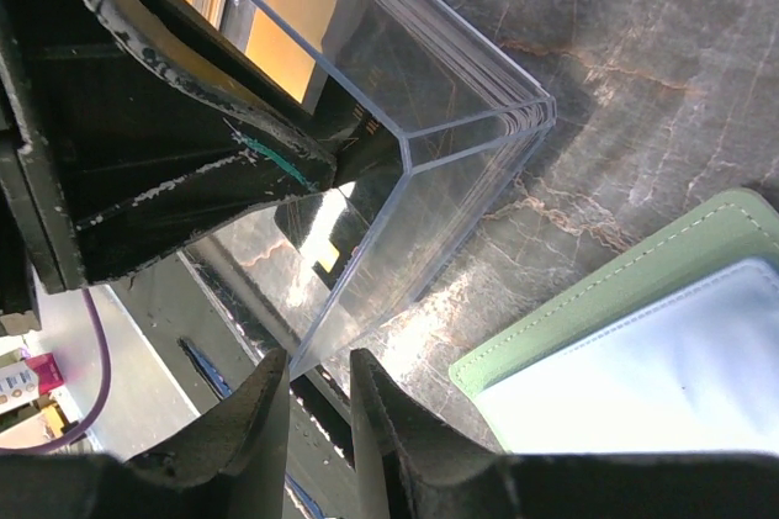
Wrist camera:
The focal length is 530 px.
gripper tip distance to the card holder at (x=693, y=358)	9 cm
